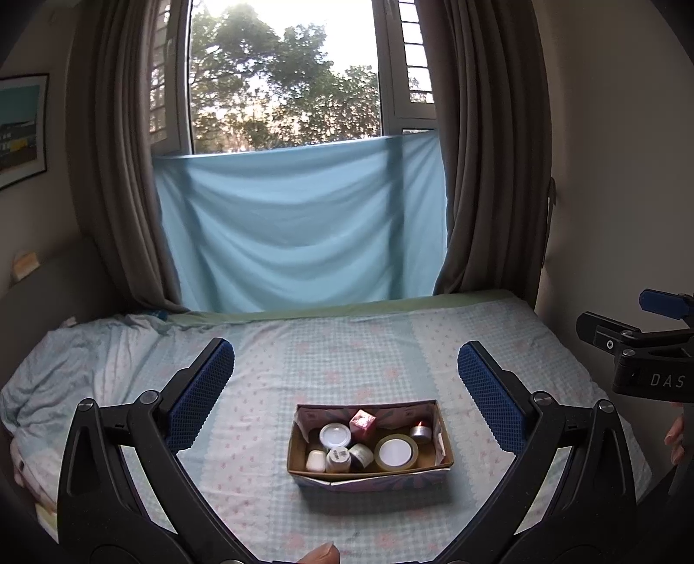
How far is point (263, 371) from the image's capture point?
737mm

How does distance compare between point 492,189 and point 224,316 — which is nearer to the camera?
point 492,189

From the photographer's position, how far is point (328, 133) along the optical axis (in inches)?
39.25

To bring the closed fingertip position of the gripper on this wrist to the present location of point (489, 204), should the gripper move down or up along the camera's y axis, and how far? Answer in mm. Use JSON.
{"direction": "up", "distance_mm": 257}

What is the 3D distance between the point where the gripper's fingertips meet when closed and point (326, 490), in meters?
0.52

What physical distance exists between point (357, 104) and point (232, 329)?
39.81 inches

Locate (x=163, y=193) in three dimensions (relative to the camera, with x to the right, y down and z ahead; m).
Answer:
(-0.840, -0.328, 0.977)

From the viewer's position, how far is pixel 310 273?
119.9 cm

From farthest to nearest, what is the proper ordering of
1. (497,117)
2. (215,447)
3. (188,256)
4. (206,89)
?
(188,256), (206,89), (497,117), (215,447)

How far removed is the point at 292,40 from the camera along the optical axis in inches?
31.89

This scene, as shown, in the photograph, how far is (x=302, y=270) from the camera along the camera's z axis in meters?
1.19

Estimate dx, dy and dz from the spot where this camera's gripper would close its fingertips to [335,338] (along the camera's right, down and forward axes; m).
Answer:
(-0.042, 0.206, 0.729)

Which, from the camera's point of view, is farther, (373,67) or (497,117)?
(373,67)

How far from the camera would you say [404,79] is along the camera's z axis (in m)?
0.88

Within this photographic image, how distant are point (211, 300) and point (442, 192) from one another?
123.1 cm

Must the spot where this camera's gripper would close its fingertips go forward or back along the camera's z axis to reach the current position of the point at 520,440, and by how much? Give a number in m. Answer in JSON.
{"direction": "back", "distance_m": 0.071}

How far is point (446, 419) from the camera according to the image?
55.0cm

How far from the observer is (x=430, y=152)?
3.290ft

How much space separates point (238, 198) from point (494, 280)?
1.16 m

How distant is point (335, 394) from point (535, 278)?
3.158ft

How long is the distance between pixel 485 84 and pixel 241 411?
1.26m

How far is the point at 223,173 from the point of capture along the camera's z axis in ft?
3.25

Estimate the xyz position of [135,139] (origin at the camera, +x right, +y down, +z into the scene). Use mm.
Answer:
(-863, -513, 738)

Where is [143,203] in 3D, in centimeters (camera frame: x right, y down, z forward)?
(-84.9, -25.7, 85.1)

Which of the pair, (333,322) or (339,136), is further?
(339,136)

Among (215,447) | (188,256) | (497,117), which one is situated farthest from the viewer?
(188,256)

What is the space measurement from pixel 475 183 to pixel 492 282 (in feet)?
1.52
